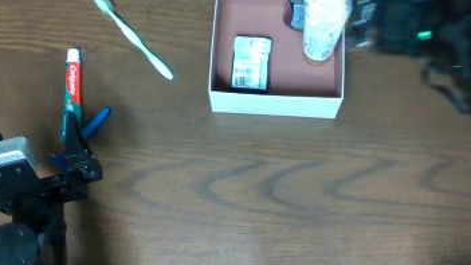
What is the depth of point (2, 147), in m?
0.759
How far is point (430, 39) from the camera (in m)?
0.537
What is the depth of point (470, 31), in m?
0.465
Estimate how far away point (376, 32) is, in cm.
59.1
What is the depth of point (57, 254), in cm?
67.1
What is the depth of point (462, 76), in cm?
45.7
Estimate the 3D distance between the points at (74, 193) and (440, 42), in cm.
44.7
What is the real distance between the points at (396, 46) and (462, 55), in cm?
10.7
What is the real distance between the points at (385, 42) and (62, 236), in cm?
41.2
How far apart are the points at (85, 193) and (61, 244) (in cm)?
7.0
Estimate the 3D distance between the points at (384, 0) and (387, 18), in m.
0.017
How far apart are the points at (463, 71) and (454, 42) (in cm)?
4.7
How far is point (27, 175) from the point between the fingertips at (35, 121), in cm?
8.6
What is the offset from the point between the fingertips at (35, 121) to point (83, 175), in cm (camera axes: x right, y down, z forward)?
6.7, 6.3, -2.7
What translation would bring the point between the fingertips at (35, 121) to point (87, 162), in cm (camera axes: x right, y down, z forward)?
7.6, 4.5, -4.5
